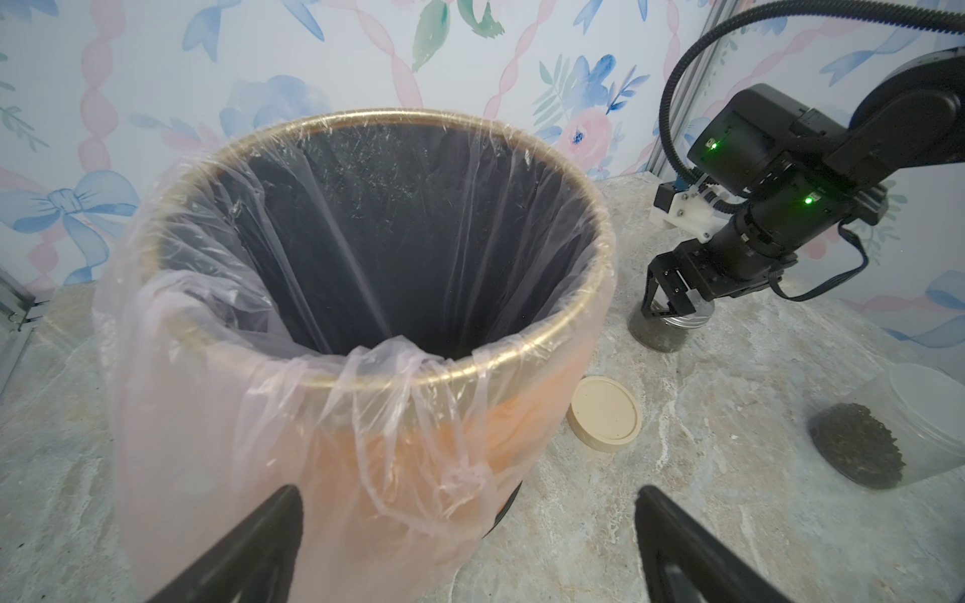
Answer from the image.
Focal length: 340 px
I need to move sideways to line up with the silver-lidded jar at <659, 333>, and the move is 9 inches right.
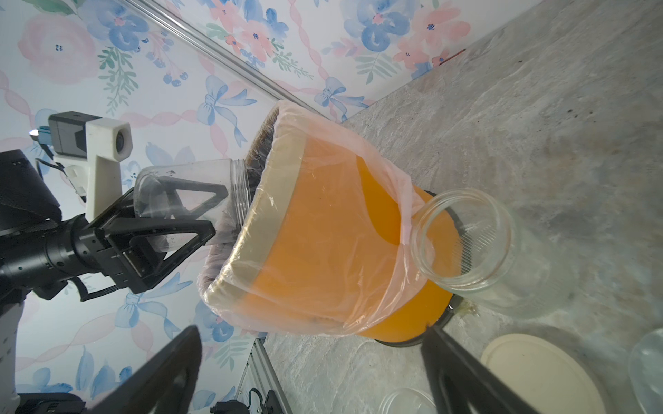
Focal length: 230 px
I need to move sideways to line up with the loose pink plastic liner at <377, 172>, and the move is 2 inches right.
